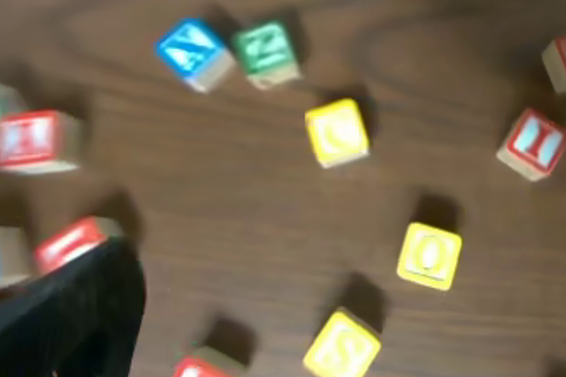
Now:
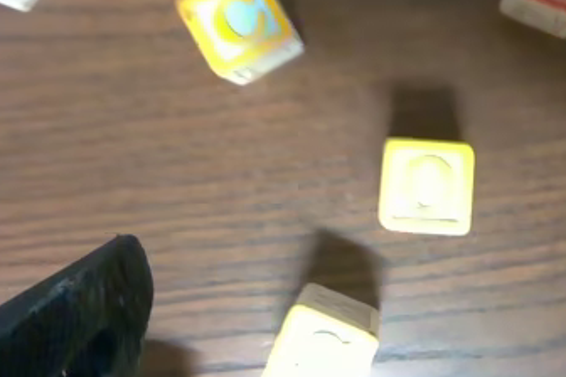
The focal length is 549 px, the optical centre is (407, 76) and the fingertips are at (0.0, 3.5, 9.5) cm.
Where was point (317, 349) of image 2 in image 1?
[343, 345]
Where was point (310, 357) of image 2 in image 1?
[336, 353]
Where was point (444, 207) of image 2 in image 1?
[438, 271]
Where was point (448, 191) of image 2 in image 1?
[441, 262]
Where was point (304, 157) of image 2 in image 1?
[355, 222]
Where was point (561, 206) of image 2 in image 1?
[511, 291]
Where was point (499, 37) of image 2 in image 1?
[491, 173]
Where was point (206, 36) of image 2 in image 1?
[318, 137]
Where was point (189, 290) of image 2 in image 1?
[264, 294]
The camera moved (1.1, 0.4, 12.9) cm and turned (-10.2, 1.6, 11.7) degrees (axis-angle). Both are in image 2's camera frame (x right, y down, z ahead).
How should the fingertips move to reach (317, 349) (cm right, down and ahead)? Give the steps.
Match in image 1: (343, 345)
Lens distortion: small
Corrected for the turn = (343, 345) rotated by (10.2, -1.6, -11.7) degrees = (375, 242)
Disparity in y = 242 - 349 = -107 px
Pixels from centre = 242 - 76 = 166 px
Depth = (focal length × move down - pixels from centre × move ahead) / disparity = (549 × 0.4 - 166 × 12.9) / (-107) = (219.6 - 2141.4) / (-107) = -1921.8 / (-107) = 18.0 cm
Right of the camera = (x - centre x) × depth / focal length = (317 - 407) × 18.0 / 549 = -3.0 cm
Down from the camera = (y - centre y) × depth / focal length = (349 - 76) × 18.0 / 549 = 9.0 cm
From the fingertips = (right, down, depth) - fingertips = (-3.0, 9.0, 18.0) - (0.0, 3.5, 9.5) = (-3.0, 5.5, 8.5) cm
Would the fingertips close on that exact spot? no
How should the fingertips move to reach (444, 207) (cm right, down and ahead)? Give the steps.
Match in image 1: (438, 271)
Lens distortion: small
Corrected for the turn = (438, 271) rotated by (10.2, -1.6, -11.7) degrees = (449, 159)
Disparity in y = 159 - 207 = -48 px
Pixels from centre = 159 - 76 = 83 px
Depth = (focal length × move down - pixels from centre × move ahead) / disparity = (549 × 0.4 - 83 × 12.9) / (-48) = (219.6 - 1070.7) / (-48) = -851.1 / (-48) = 17.7 cm
Right of the camera = (x - centre x) × depth / focal length = (444 - 407) × 17.7 / 549 = 1.2 cm
Down from the camera = (y - centre y) × depth / focal length = (207 - 76) × 17.7 / 549 = 4.2 cm
From the fingertips = (right, down, depth) - fingertips = (1.2, 4.2, 17.7) - (0.0, 3.5, 9.5) = (1.2, 0.7, 8.2) cm
Would the fingertips close on that exact spot? no
